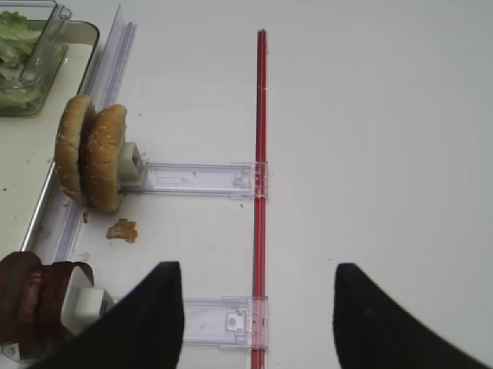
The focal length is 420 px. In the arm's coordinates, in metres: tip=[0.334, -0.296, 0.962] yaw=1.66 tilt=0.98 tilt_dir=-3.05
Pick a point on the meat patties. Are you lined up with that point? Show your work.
Meat patties: pixel (28, 306)
Spot straight below the gripper: below the picture
Offset right in the picture ≈ -0.146 m
Offset up in the picture ≈ 0.046 m
Picture right, in the arm's axes = (cos(yaw), sin(yaw)) = (cos(1.66), sin(1.66)) = (-0.089, 0.996)
Picture up, in the arm's axes = (-sin(yaw), cos(yaw)) = (-0.996, -0.089)
Move = offset right · picture right + offset up · picture up = -0.146 · (-0.089, 0.996) + 0.046 · (-0.996, -0.089) = (-0.033, -0.150) m
Goal = tip + move = (0.334, -0.296) + (-0.033, -0.150) = (0.301, -0.446) m
Length of the move = √((-0.033)² + (-0.150)²) = 0.154 m
Lined up (within 0.02 m)? 0.154 ≥ 0.02, so no
